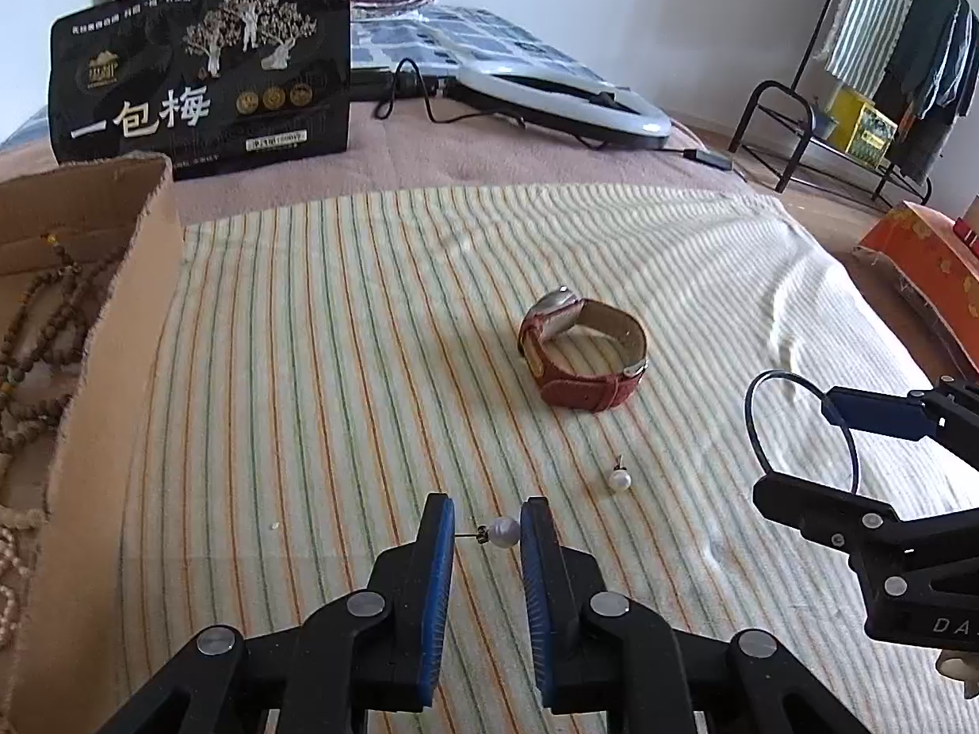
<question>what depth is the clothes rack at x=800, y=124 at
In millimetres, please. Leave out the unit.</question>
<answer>1414</answer>
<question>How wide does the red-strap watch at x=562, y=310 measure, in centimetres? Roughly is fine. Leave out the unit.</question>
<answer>6</answer>
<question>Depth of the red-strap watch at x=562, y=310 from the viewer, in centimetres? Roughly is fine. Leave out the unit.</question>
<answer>22</answer>
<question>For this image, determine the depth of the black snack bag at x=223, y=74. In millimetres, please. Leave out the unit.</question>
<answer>260</answer>
